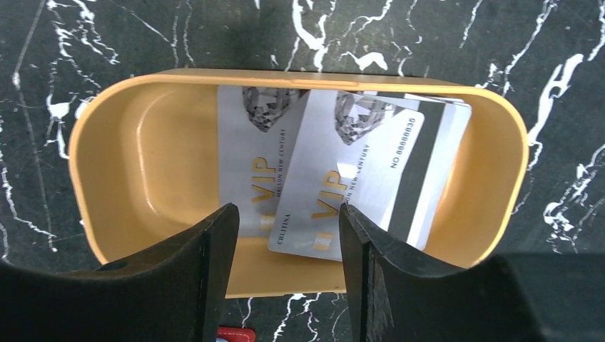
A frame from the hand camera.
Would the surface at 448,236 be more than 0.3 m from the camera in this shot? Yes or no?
no
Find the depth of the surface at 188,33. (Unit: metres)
Depth: 0.140 m.
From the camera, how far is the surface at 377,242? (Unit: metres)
It's about 0.093 m away.
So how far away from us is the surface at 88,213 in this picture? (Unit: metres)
0.122 m from the camera.
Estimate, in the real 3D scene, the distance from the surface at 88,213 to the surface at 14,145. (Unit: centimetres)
The distance is about 7.0 cm.
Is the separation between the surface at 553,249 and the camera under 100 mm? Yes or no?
no
